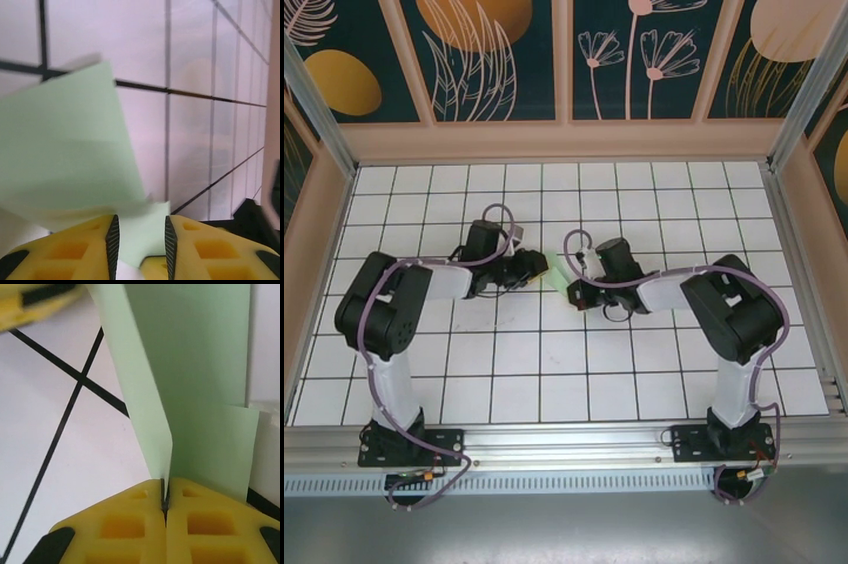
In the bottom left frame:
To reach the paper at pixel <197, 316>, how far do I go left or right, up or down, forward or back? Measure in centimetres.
Right 1.0 centimetres, up 4.9 centimetres and forward 3.1 centimetres.

